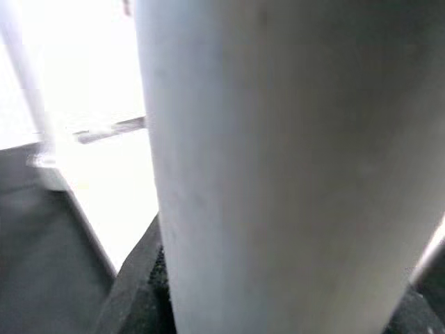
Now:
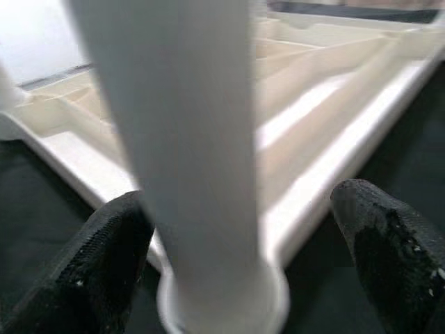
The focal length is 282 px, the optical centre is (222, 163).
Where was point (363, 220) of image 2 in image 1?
on the gripper
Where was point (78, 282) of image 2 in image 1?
on the gripper
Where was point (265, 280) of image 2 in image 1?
out of view
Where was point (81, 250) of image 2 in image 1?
on the gripper
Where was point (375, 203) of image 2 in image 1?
on the gripper
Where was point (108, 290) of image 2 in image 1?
on the gripper
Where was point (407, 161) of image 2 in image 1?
out of view
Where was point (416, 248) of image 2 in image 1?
on the gripper
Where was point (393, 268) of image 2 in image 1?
on the gripper
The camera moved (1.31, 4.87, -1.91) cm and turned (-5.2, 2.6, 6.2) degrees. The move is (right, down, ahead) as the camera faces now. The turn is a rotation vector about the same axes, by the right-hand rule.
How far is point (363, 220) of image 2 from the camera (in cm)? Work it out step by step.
Same point in image 1: it moves with the camera, so can't triangulate
Depth by eye ≈ 8.0 cm
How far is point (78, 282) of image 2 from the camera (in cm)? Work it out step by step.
Same point in image 1: it moves with the camera, so can't triangulate
Depth by eye ≈ 5.8 cm
